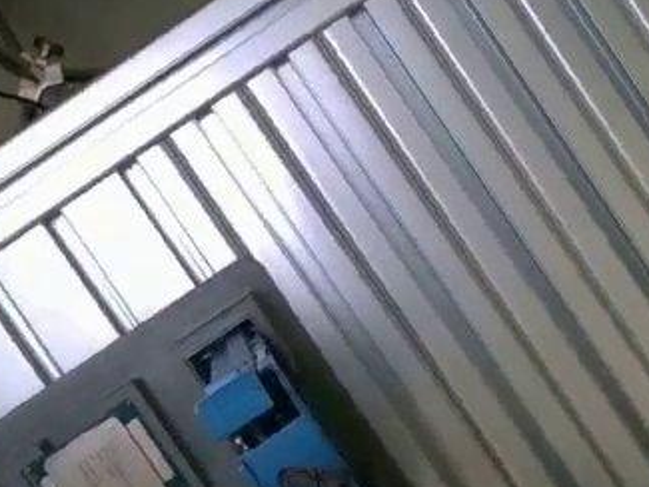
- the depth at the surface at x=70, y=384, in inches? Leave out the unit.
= 13
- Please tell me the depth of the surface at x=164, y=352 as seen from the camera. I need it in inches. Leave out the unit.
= 13
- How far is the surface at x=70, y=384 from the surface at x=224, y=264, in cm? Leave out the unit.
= 8
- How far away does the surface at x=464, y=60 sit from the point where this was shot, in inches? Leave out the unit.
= 14
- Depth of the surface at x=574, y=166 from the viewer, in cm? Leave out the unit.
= 36
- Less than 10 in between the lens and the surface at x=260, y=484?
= yes
